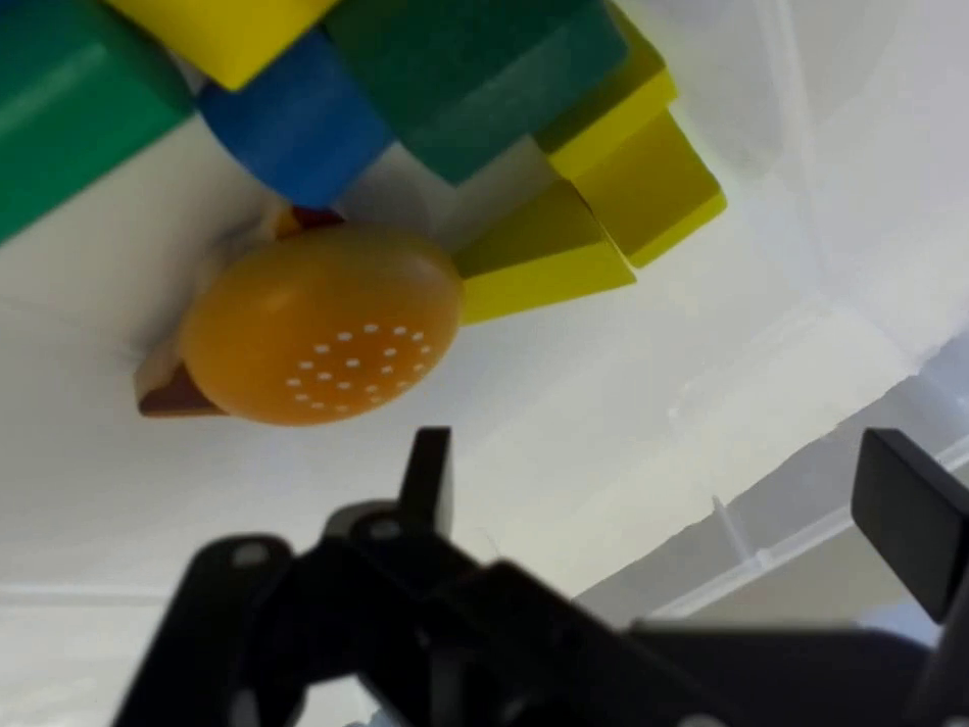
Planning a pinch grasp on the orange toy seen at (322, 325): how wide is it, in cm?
7 centimeters
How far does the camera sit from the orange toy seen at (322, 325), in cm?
17 centimeters
